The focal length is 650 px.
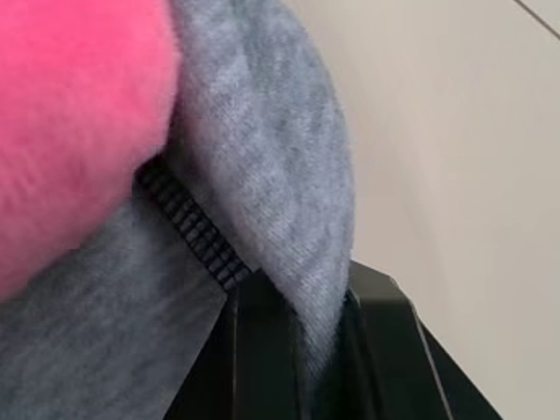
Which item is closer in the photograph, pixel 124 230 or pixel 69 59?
pixel 69 59

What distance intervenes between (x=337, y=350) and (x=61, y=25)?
0.045 m

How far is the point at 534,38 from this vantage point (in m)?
0.197

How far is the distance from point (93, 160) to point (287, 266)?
0.024 meters

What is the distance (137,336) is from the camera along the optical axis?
0.090 meters

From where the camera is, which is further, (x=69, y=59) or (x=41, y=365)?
(x=41, y=365)

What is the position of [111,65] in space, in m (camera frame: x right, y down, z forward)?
(-0.017, -0.014, 0.064)

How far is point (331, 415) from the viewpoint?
71mm

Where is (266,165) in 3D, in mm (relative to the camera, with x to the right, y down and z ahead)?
(-2, -5, 75)

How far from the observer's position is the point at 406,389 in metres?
0.065

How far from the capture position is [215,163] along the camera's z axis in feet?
0.244

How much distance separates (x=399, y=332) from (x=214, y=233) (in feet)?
0.089

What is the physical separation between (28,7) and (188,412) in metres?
0.043

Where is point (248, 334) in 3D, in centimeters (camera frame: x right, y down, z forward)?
(-0.3, 1.3, 6.6)

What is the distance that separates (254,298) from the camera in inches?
2.75

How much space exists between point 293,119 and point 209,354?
33 millimetres

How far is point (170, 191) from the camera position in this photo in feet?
0.277

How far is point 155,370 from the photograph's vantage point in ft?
0.292

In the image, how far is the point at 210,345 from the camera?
6.7 centimetres
